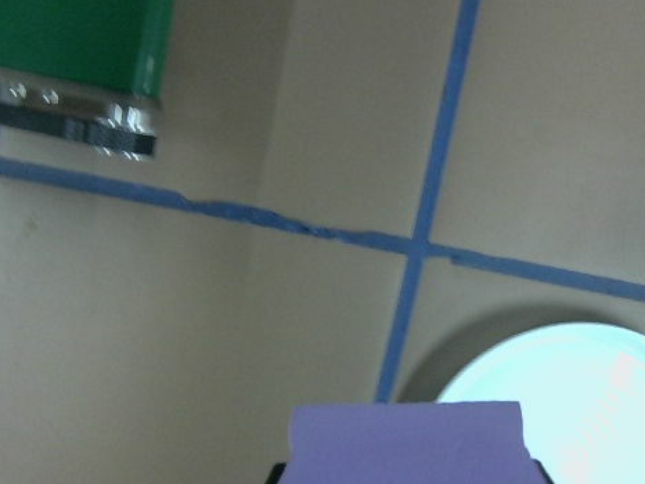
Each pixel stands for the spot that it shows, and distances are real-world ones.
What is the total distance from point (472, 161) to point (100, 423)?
0.263 m

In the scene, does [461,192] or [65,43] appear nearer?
[65,43]

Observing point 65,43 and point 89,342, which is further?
point 89,342

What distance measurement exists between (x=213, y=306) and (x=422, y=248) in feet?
0.406

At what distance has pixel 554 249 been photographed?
14.38 inches

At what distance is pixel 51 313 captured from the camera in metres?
0.367

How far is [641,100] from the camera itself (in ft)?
1.159

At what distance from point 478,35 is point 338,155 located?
100 millimetres

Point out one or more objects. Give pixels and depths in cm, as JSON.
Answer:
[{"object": "pale blue plate", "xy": [576, 436], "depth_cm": 38.0}]

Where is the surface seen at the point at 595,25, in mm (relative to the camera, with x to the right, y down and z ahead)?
(150, -119, 348)

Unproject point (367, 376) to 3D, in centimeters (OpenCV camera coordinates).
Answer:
(2.7, 8.0, 37.5)

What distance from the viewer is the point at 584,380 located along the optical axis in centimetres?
37.5

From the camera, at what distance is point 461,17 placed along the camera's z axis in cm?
34.6

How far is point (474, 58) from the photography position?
349 millimetres

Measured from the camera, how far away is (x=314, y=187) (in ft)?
1.176

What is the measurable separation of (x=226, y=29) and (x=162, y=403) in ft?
0.698

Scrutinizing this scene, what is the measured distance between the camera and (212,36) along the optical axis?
13.64 inches
